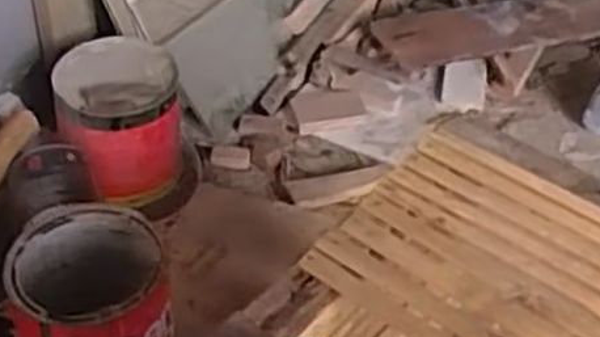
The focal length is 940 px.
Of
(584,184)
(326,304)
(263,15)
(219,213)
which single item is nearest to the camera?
(326,304)

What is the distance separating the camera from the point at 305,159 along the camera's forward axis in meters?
1.251

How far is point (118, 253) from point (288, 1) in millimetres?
567

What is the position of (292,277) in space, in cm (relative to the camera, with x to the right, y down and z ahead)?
(-0.6, 7.3, 64.7)

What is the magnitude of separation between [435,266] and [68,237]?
422 mm

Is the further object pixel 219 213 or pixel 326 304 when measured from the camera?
pixel 219 213

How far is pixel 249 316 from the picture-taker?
628mm

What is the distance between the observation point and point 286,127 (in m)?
1.276

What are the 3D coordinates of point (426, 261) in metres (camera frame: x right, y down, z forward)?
(0.088, 0.065, 0.679)

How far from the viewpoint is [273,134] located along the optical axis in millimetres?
1268

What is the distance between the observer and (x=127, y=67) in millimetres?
1137

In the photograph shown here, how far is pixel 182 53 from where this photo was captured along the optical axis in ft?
4.096

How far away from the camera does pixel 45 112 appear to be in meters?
1.208

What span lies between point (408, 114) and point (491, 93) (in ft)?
0.414

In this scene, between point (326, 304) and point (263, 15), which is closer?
point (326, 304)

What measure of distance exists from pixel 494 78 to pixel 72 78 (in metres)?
0.611

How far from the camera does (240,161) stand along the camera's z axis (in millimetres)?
1236

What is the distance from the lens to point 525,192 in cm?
72.1

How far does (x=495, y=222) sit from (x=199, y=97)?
63.4cm

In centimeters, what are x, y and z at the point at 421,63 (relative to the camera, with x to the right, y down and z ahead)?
(17.6, -15.4, 137.3)

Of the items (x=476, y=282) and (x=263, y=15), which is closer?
(x=476, y=282)

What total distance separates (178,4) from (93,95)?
0.736 ft

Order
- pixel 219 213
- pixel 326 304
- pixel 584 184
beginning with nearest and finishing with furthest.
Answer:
pixel 326 304, pixel 584 184, pixel 219 213
